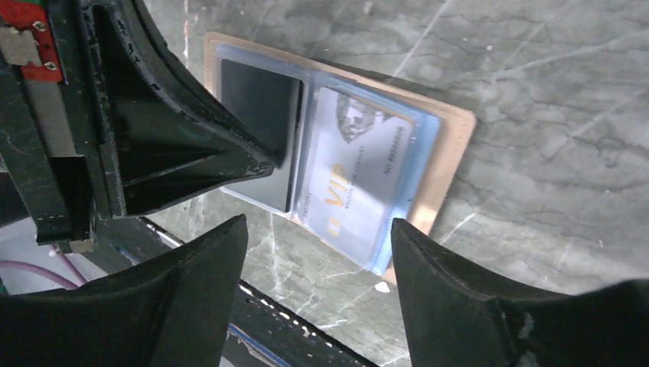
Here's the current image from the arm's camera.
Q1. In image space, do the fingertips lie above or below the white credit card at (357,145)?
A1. Below

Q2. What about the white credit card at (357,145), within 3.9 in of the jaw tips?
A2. Yep

